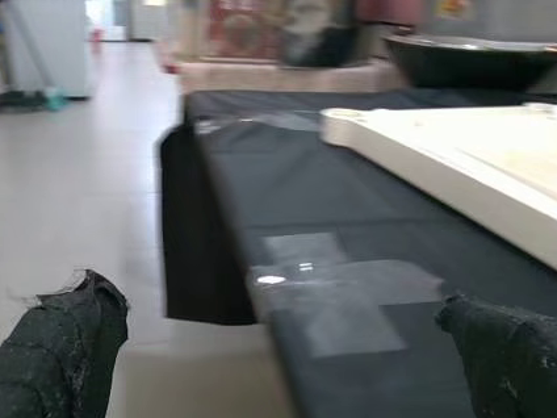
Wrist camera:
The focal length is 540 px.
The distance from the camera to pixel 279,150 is 0.632 meters.
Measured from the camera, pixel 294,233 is 0.436 meters away.
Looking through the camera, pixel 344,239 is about 0.428 meters away.
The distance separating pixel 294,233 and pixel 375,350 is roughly 0.154 meters.
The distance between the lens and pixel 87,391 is 0.080 meters.
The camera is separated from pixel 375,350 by 0.301 meters.
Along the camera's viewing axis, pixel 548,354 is 0.074 meters out.
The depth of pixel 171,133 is 0.916 meters.
